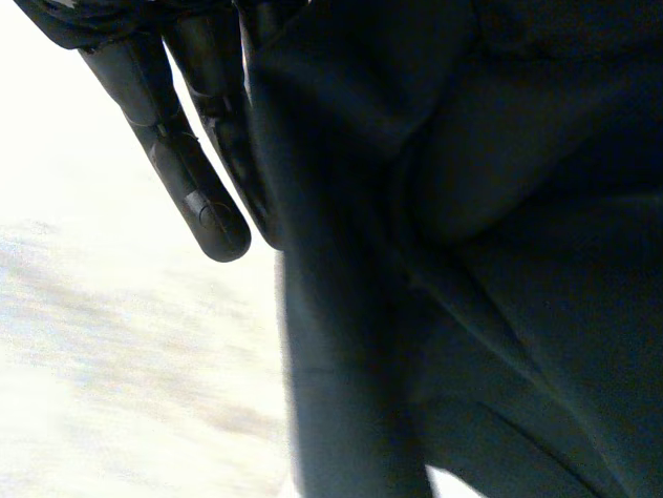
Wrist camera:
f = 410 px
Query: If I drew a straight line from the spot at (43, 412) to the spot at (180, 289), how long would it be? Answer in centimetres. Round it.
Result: ~18 centimetres
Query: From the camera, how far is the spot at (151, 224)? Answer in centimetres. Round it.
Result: ~53 centimetres
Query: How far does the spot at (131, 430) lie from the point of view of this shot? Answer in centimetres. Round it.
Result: ~44 centimetres
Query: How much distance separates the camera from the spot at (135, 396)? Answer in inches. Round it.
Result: ~18 inches
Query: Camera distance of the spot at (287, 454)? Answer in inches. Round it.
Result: ~19 inches
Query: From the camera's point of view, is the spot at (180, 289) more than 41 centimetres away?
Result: Yes
